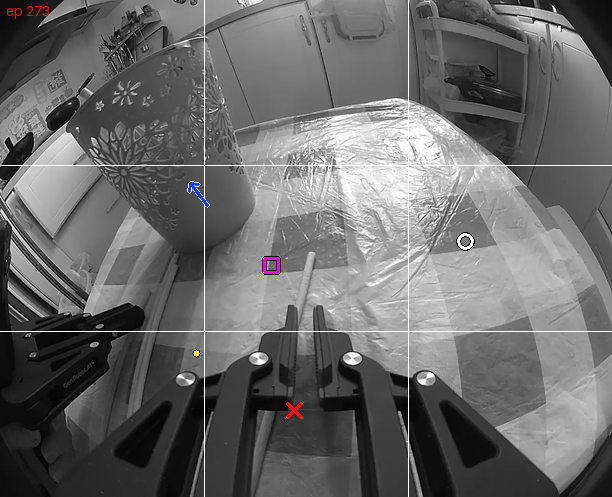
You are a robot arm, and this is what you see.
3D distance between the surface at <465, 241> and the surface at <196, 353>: 7.8 inches
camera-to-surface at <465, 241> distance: 5.4 inches
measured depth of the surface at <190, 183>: 5.7 inches
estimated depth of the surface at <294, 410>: 4.1 inches
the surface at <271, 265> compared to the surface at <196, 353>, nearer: the surface at <196, 353>
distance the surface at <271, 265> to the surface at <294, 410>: 3.9 inches
